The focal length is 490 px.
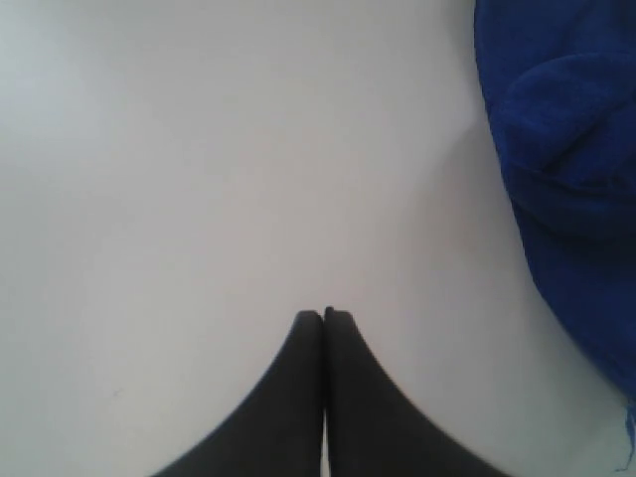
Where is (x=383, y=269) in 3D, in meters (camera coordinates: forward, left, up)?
(0.278, -0.038, -0.030)

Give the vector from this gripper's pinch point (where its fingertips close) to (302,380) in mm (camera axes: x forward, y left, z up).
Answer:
(-35, 4, 4)

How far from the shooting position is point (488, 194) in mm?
294

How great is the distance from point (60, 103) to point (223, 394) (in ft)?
0.645

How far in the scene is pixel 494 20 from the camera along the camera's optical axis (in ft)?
1.032

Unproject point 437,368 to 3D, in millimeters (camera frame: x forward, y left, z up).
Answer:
(264, -65, -81)

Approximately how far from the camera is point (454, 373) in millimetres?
263

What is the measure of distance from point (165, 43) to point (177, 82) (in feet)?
0.098

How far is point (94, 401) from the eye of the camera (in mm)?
252

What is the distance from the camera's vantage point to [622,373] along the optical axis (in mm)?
258

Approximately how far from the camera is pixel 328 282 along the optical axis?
0.900ft

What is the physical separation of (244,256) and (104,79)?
142 millimetres

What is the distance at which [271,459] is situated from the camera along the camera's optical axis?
0.203 ft

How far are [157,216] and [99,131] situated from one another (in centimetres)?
6.5

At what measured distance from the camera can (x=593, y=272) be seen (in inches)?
10.56

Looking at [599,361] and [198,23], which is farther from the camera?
[198,23]

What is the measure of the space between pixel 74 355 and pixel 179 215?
0.297 feet

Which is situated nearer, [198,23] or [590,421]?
[590,421]

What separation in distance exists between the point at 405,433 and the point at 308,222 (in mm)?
218

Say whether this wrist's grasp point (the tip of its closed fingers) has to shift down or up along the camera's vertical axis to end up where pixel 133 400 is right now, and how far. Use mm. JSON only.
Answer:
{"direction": "down", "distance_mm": 63}

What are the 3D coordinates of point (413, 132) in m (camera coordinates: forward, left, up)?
(0.304, -0.061, 0.052)

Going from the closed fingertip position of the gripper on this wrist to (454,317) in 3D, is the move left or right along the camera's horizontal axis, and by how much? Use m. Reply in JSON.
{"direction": "right", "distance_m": 0.075}

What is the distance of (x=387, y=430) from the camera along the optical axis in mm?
69

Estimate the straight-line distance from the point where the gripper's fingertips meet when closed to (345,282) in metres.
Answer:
0.156
